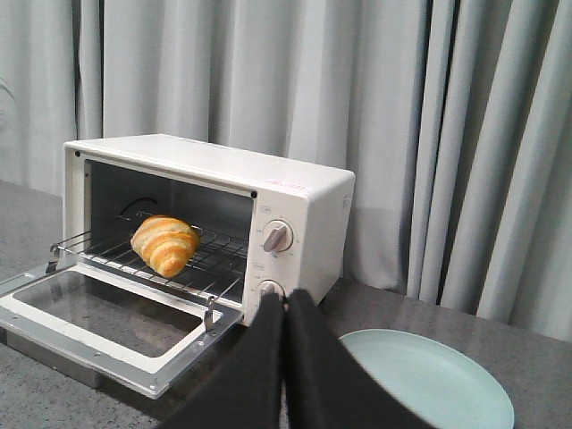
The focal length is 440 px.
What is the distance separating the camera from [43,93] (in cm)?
98.2

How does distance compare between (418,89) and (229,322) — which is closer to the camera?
(229,322)

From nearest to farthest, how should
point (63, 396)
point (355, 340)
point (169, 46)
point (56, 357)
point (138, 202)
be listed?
1. point (63, 396)
2. point (56, 357)
3. point (355, 340)
4. point (138, 202)
5. point (169, 46)

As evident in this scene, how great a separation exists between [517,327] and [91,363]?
60.9cm

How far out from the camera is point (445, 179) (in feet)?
2.300

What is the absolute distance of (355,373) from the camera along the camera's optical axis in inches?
2.97

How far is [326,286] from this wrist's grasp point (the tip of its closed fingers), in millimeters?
526

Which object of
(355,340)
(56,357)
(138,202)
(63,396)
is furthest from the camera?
(138,202)

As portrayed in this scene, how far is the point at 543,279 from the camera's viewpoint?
2.300 feet

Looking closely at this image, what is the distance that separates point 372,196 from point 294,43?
1.000ft

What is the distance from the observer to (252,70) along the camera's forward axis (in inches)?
31.30

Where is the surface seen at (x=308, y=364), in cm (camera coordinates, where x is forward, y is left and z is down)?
(7.9, -0.3, 2.9)

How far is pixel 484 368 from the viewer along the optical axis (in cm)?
56.5

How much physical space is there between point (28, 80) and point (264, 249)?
838 millimetres

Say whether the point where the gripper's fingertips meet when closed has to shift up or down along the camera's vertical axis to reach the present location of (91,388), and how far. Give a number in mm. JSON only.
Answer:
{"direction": "down", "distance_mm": 154}

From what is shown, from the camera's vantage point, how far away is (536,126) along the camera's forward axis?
2.079 feet

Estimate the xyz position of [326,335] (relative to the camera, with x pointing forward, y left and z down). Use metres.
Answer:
(0.088, -0.008, 0.026)

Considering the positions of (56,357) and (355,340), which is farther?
(355,340)

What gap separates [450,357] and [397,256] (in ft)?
0.819

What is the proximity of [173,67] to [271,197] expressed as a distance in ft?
1.587

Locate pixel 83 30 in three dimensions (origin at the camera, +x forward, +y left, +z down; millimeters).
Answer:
(904, 421, -357)

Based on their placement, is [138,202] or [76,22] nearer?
[138,202]

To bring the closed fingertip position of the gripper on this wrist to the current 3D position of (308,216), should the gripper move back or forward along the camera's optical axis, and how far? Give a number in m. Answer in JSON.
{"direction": "forward", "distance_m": 0.364}

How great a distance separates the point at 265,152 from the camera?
2.749 feet

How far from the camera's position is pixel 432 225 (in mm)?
722

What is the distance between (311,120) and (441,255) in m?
0.319

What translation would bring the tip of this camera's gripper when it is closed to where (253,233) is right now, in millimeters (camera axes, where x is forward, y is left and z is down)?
(392, 43, 2)
